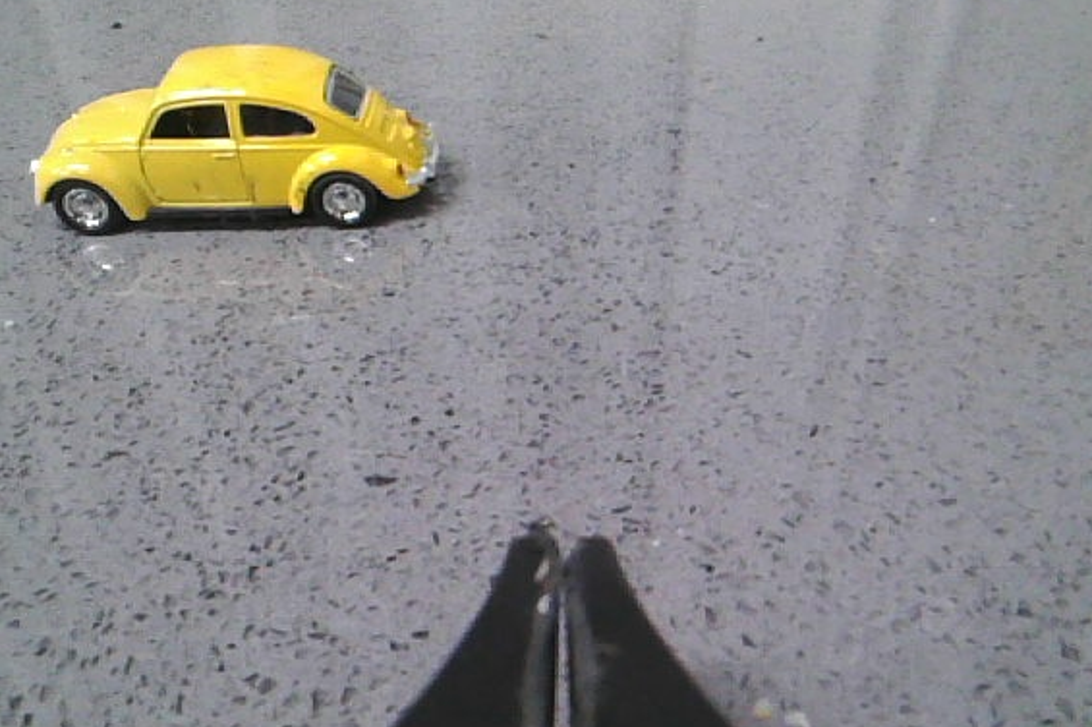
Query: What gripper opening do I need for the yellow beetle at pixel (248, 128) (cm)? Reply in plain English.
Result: The physical width of the yellow beetle at pixel (248, 128) comes out to 4.7 cm.
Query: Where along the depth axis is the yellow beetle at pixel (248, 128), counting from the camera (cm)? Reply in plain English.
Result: The depth of the yellow beetle at pixel (248, 128) is 25.5 cm.
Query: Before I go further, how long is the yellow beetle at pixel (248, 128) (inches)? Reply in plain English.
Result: The actual length of the yellow beetle at pixel (248, 128) is close to 4.1 in.
